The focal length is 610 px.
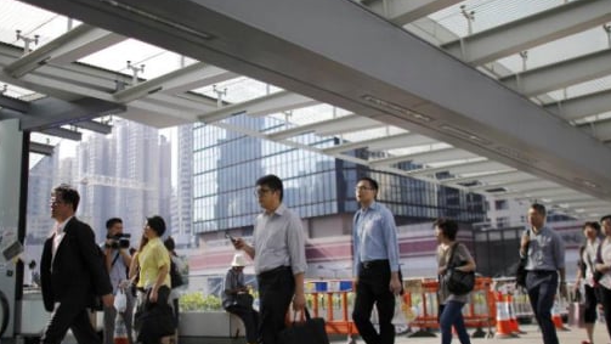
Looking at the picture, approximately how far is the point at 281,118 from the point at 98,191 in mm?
41650

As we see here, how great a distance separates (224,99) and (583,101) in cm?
630

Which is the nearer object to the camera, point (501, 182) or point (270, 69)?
point (270, 69)

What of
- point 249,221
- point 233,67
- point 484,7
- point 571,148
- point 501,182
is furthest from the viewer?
point 249,221

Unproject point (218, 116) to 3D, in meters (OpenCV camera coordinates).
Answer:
(-1.51, -0.96, 10.52)

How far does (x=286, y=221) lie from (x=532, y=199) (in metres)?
18.3

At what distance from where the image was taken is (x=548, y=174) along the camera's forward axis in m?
13.2

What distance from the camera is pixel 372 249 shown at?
593 centimetres

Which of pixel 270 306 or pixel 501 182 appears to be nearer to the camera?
pixel 270 306

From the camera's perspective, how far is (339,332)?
40.7ft

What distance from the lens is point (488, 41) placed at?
8.35 metres

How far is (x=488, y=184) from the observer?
17.7m

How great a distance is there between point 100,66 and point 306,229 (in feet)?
202

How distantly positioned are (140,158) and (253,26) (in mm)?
50987

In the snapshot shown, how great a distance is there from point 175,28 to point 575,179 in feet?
35.5

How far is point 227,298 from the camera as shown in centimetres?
957

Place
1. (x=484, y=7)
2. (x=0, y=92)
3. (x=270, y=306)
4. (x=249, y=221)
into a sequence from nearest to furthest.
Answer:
(x=270, y=306), (x=484, y=7), (x=0, y=92), (x=249, y=221)

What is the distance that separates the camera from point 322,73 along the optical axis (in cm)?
687

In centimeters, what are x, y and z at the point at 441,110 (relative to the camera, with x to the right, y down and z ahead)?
(184, -84, 840)

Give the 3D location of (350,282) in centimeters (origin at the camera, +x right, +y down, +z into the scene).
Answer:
(98, 242, 1334)

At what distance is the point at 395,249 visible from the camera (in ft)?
19.2

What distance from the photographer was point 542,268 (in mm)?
7272

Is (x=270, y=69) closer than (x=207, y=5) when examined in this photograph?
No
